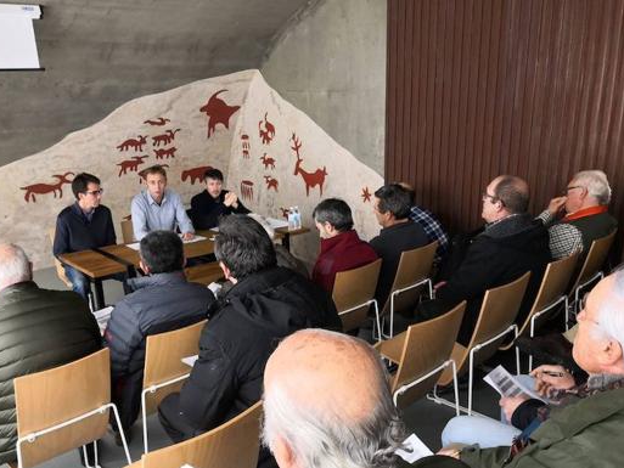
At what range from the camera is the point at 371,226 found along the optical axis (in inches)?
201

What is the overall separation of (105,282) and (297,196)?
2.20 meters

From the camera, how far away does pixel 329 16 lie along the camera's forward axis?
5014 millimetres

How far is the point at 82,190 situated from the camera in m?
3.98

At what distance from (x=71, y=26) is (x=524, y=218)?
3754 mm

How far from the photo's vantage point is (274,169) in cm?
609

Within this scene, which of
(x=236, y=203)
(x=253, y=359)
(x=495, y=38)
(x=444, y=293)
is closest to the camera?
(x=253, y=359)

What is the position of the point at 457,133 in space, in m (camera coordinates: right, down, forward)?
(1.19, -0.83, 4.31)

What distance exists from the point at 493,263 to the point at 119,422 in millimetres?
2005

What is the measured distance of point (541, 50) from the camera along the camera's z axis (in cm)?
372

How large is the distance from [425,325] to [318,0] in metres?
4.04

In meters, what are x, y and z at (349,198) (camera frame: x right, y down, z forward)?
(0.38, -0.35, 5.25)

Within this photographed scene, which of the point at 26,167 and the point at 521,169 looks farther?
the point at 26,167

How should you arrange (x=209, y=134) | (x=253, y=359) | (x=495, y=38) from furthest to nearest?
1. (x=209, y=134)
2. (x=495, y=38)
3. (x=253, y=359)

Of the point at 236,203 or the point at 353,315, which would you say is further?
the point at 236,203

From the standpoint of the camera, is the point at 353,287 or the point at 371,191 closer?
the point at 353,287

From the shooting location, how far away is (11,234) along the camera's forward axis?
17.4ft

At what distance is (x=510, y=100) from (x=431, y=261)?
1412mm

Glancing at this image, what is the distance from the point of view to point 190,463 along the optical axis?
4.68ft

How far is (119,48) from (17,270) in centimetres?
324

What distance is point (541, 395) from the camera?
2.02m

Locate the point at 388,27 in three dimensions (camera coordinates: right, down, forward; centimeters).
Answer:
(66, -179, 456)

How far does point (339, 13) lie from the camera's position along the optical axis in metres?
4.90
